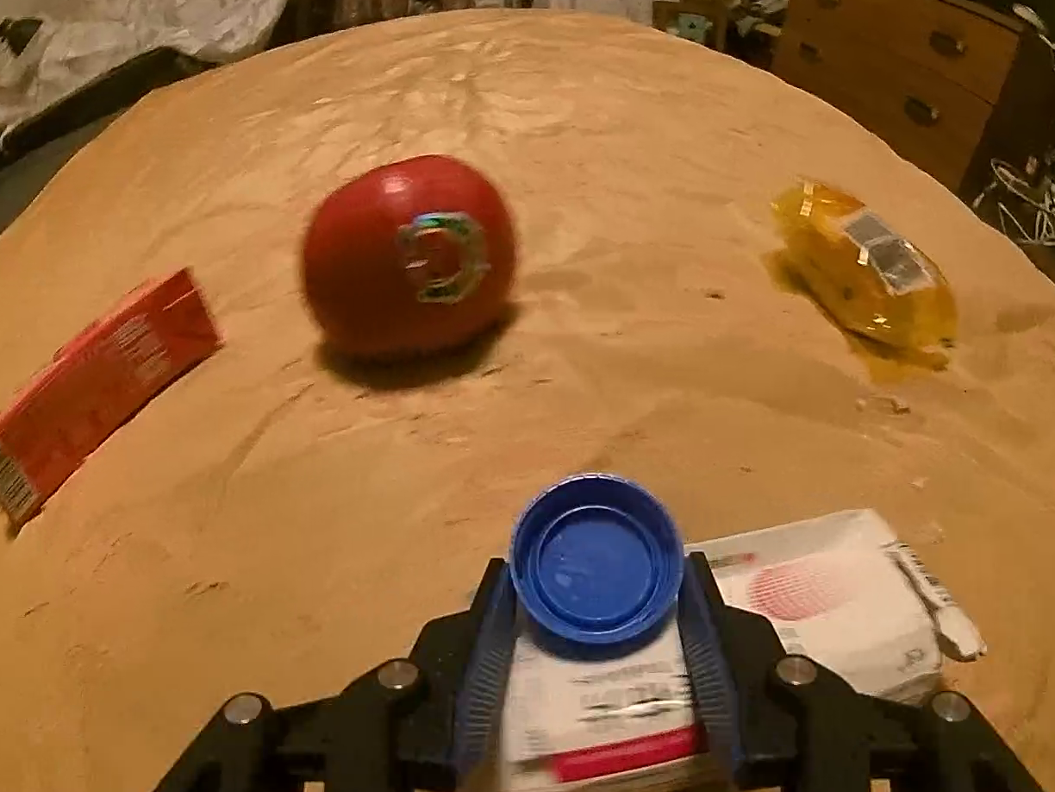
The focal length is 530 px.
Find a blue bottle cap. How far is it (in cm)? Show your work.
Position in the image: (596, 559)
Edge pixels: (553, 485), (642, 643)
Apparent size = sqrt((642 - 553)**2 + (643 - 485)**2) = 181 px
Physical size ~ 4.2 cm
Depth = focal length * physical size / apparent size = 530 * 4.2 / 181 = 12.3 cm
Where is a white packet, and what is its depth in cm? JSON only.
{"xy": [845, 598], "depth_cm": 12.3}
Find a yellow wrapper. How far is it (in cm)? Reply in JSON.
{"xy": [870, 266], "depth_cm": 19.4}
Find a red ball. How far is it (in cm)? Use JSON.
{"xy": [409, 257], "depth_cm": 14.1}
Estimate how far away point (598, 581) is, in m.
0.121
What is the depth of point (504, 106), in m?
0.380
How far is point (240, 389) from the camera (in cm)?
16.2
